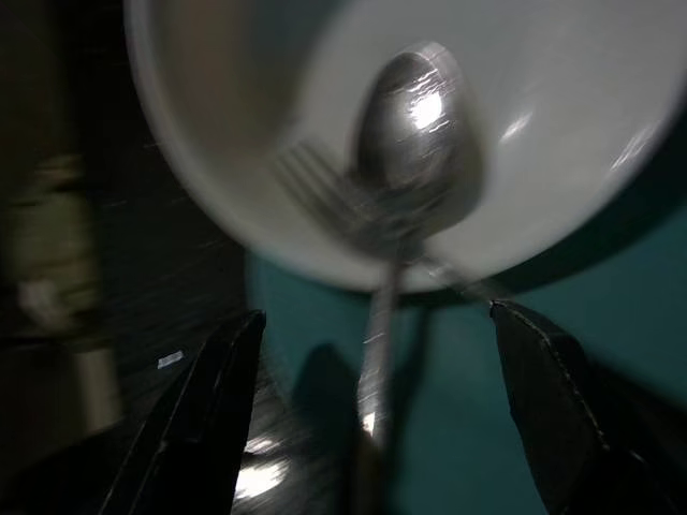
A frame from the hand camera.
What's the depth to the fork at (322,192) (mm)? Format: JSON

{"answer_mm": 135}

please estimate depth for pixel (309,325)
Give it in mm. Format: JSON

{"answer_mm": 138}

So how far is pixel (459,124) from the fork at (322,192) (mm)? Format: JSON

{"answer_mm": 45}

Work out how far pixel (321,380) is from pixel (309,325). Give it in mm. Format: JSON

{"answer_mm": 19}

How far is it from pixel (178,332) over to pixel (534,416) (mm)? Format: JSON

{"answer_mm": 127}

